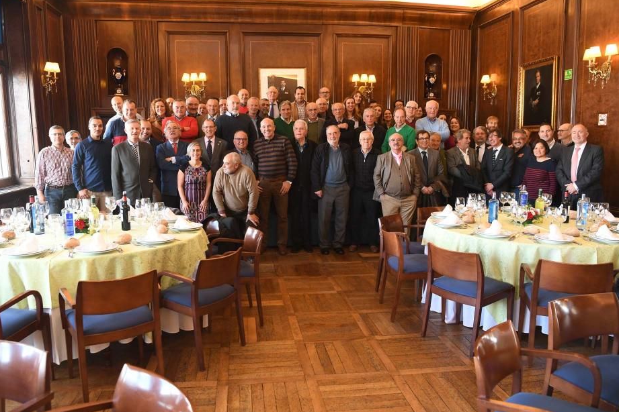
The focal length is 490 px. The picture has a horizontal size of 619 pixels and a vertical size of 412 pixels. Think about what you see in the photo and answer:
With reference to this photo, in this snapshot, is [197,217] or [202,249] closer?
[202,249]

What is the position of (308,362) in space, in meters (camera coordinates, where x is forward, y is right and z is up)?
(3.53, -0.01, -1.13)

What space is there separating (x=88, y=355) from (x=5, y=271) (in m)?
0.93

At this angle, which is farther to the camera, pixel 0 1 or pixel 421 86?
pixel 421 86

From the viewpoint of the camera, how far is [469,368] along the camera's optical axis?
346 centimetres

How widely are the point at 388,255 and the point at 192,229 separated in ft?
6.06

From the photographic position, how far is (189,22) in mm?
9342

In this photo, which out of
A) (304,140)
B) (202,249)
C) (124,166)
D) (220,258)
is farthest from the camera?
(304,140)

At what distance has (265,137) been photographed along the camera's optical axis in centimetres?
640

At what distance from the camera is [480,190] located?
21.8 ft

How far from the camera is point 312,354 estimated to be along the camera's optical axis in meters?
3.67

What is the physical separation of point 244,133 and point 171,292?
3.06 m

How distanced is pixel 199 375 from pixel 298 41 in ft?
25.3

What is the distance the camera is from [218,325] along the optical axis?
13.8 ft

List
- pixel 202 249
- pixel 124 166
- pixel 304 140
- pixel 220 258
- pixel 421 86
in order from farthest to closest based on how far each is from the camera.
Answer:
pixel 421 86
pixel 304 140
pixel 124 166
pixel 202 249
pixel 220 258

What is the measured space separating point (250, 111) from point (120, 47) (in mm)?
4023

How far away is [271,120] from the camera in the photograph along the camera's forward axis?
6316mm

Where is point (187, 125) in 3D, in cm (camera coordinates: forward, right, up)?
(651, -162, 108)

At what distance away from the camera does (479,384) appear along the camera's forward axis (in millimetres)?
1843

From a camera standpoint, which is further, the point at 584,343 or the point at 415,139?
the point at 415,139

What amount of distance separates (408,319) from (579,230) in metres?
1.59

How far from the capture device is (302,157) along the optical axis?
6.68 meters

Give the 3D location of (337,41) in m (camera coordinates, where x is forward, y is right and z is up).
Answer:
(9.74, 0.56, 3.28)
